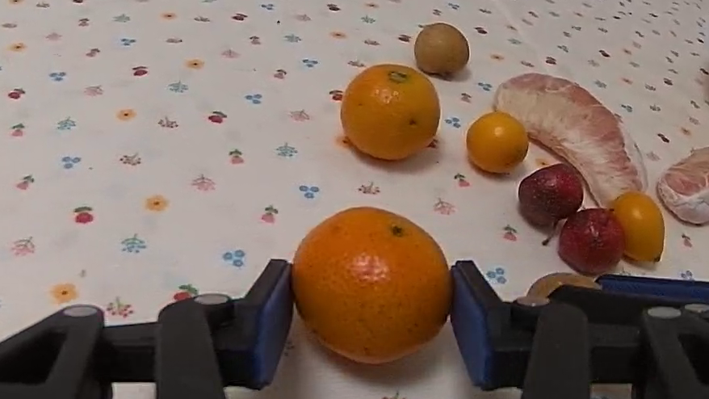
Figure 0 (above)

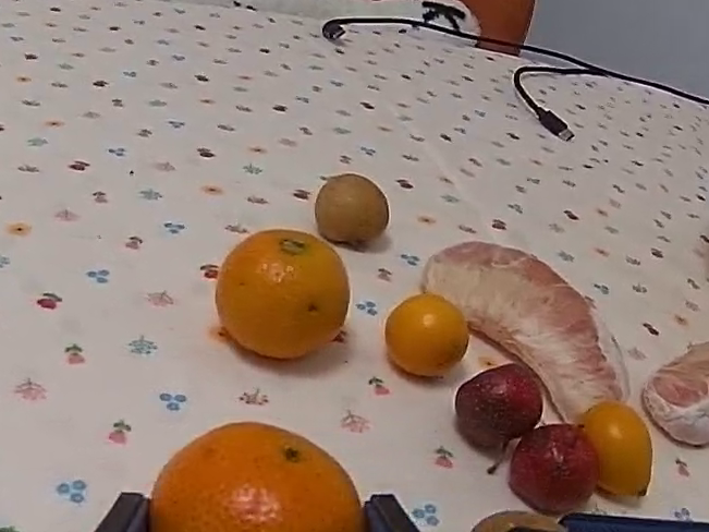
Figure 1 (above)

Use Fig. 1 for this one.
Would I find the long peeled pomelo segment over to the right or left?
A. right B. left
A
